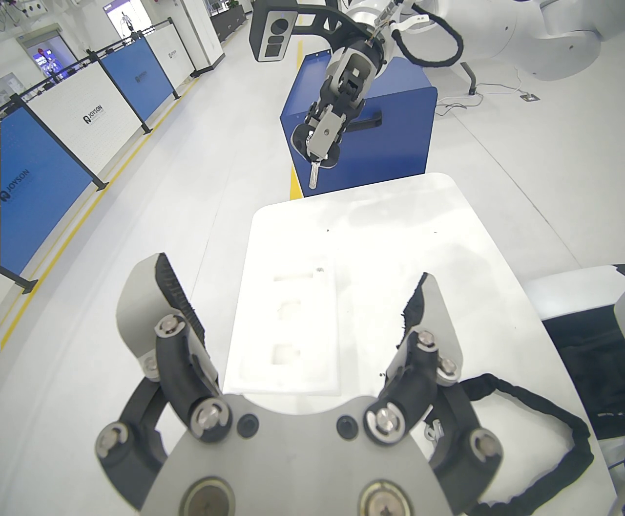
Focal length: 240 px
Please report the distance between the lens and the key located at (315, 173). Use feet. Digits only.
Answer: 0.9
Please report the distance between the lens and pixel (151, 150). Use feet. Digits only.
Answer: 10.1
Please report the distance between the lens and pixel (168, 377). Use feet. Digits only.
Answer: 0.2
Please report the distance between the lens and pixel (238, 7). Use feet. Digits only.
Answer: 17.7
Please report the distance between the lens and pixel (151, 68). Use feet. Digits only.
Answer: 12.2
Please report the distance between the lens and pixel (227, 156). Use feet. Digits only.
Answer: 7.8
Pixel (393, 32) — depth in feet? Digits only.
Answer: 0.7
